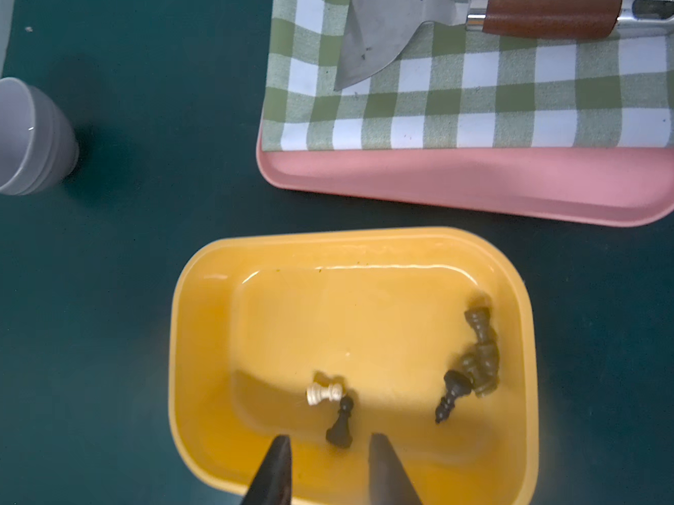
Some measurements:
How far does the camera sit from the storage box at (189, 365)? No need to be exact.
0.27 m

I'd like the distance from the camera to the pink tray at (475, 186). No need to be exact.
0.26 m

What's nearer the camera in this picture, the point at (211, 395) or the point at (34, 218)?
the point at (211, 395)

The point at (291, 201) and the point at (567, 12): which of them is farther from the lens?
the point at (291, 201)

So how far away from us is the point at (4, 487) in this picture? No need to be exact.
0.39 m

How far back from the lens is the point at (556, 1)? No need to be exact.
0.23 m

